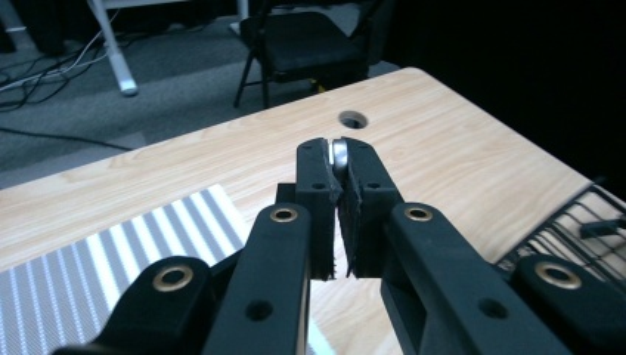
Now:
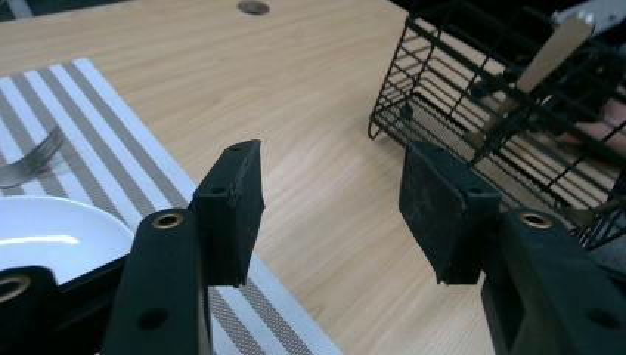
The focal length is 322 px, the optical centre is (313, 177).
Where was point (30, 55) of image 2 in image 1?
[175, 181]
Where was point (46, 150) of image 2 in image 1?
hidden
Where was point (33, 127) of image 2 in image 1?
hidden
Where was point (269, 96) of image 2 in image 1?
hidden
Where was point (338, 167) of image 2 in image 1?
hidden
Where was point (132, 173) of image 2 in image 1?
hidden
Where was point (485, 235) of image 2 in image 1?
on the gripper
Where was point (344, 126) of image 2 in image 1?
hidden
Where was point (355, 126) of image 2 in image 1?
hidden
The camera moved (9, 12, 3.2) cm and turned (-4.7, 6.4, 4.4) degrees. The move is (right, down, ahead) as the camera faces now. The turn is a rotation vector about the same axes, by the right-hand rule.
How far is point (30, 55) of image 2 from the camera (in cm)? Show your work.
In image 1: (175, 181)
Lens distortion: small
Corrected for the turn = (175, 181) rotated by (4.7, -6.4, -4.4) degrees = (130, 167)
Disparity in y = 167 − 55 = 112 px
Pixels from centre = 167 − 177 = -10 px
Depth = (focal length × move down − pixels from centre × move ahead) / disparity = (322 × 12 − (-10) × 3.2) / 112 = (3864 − (-32)) / 112 = 3896 / 112 = 34.8 cm
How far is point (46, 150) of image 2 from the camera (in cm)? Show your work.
In image 1: hidden, so can't triangulate
Depth ≈ 26.8 cm
